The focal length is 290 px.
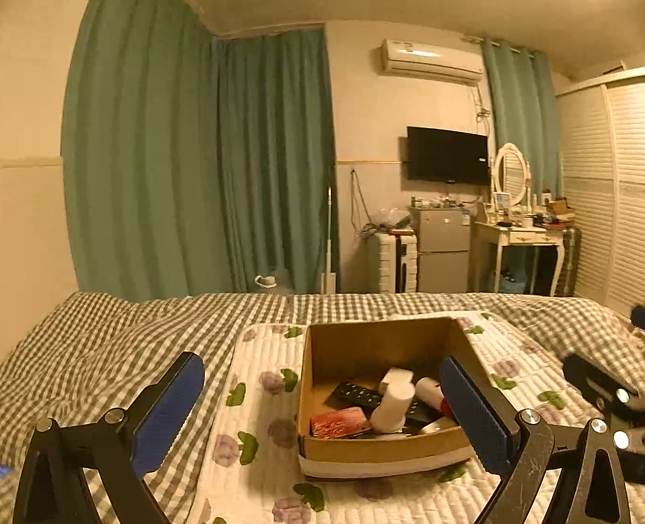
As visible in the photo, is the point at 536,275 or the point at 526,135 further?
the point at 536,275

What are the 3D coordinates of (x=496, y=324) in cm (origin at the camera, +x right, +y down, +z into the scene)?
(36.9, 12.8, 51.9)

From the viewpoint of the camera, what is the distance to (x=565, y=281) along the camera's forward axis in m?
1.850

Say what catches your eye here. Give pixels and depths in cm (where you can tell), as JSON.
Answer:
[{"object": "checked bedspread", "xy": [98, 342]}, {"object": "white bottle", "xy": [393, 405], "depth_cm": 28.4}, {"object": "white block", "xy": [397, 373], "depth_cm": 40.1}, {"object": "red-capped tube", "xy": [428, 391], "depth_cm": 35.0}, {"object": "dressing table", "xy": [519, 239], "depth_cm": 178.2}, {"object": "wardrobe", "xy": [636, 187]}]

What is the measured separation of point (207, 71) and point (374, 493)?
2595 mm

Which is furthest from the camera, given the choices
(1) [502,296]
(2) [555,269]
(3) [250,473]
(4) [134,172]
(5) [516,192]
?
(5) [516,192]

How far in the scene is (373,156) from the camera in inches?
84.76

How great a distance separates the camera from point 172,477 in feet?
0.686

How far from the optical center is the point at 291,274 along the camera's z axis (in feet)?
7.875

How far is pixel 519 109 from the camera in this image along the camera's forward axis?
1896 mm

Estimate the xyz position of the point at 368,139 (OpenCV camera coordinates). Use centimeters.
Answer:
(36.3, -97.6, 212.6)

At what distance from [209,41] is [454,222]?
8.094ft

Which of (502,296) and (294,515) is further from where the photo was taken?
(502,296)

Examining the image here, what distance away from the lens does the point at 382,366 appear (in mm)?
425

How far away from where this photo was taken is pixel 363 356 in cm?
41.5

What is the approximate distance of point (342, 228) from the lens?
7.512 feet

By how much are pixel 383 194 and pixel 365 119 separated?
24.91 inches

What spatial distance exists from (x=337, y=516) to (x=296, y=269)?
219.5 centimetres
